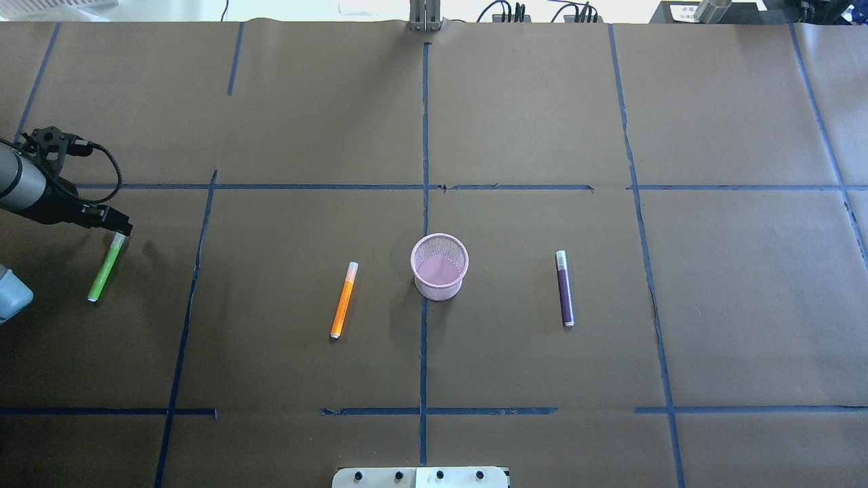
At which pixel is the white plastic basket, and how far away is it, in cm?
(27, 6), 112.9 cm
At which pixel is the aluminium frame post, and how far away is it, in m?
(425, 15), 0.988 m
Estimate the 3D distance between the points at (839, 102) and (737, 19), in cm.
28.8
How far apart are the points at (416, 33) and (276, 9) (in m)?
0.421
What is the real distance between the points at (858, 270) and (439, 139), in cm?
79.9
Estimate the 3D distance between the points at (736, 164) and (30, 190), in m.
1.176
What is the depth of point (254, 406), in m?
0.758
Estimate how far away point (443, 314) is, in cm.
81.7
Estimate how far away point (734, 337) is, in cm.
80.3
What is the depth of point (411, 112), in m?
0.961
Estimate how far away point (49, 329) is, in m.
0.794
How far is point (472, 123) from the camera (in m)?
0.948
